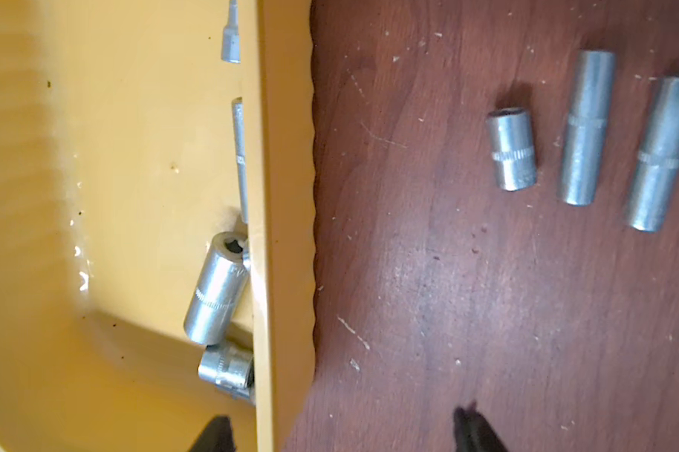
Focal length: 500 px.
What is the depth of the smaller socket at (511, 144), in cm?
15.9
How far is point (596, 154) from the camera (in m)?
0.16
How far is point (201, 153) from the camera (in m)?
0.22
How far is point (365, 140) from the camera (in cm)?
19.4
